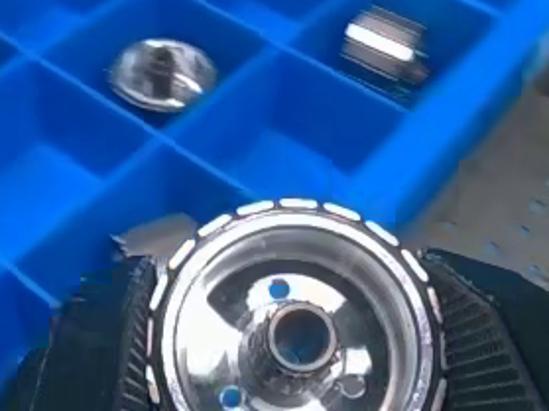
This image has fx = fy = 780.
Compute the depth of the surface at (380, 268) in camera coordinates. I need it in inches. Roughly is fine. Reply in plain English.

Seen from the camera, the surface at (380, 268) lies at a depth of 4 in.

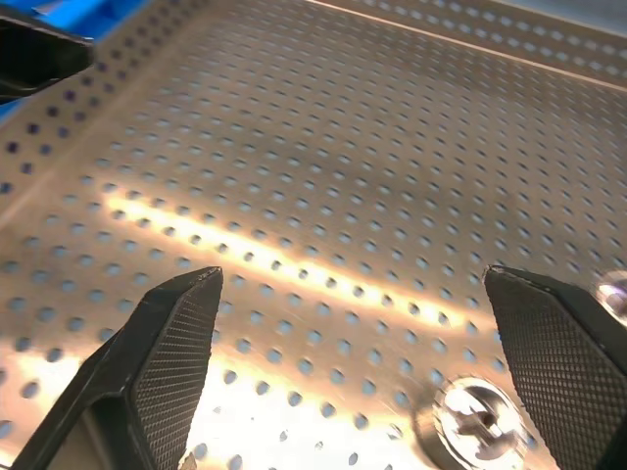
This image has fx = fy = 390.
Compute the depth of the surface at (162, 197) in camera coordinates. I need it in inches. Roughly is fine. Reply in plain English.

Seen from the camera, the surface at (162, 197) lies at a depth of 11 in.

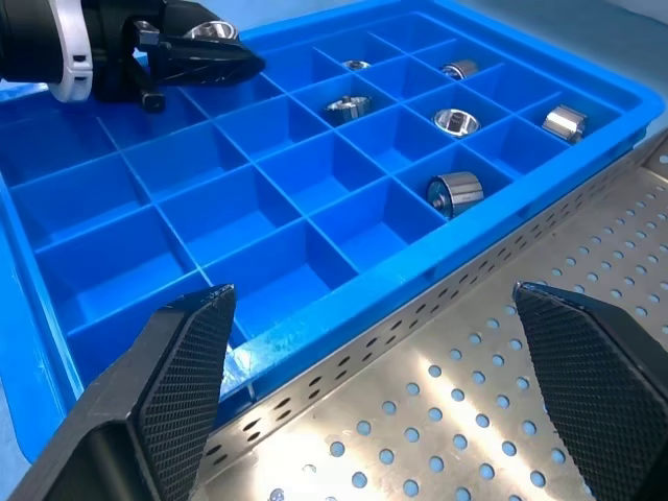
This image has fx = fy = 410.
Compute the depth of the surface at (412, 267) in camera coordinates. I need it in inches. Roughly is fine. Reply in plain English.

Seen from the camera, the surface at (412, 267) lies at a depth of 7 in.

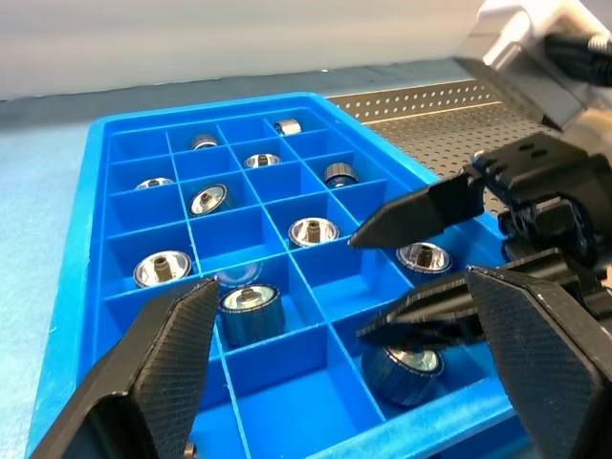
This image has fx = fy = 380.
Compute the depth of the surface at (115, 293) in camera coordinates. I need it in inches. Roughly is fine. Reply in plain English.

Seen from the camera, the surface at (115, 293) lies at a depth of 8 in.

